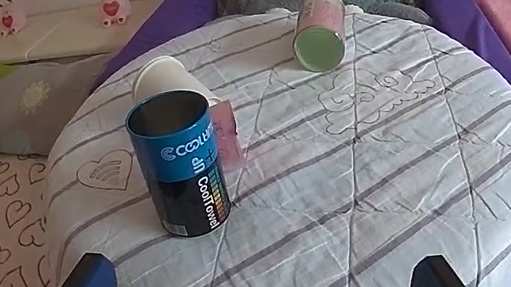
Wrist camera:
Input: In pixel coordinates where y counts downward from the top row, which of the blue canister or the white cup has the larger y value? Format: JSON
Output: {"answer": "the blue canister"}
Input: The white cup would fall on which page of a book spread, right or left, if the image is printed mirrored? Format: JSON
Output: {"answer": "right"}
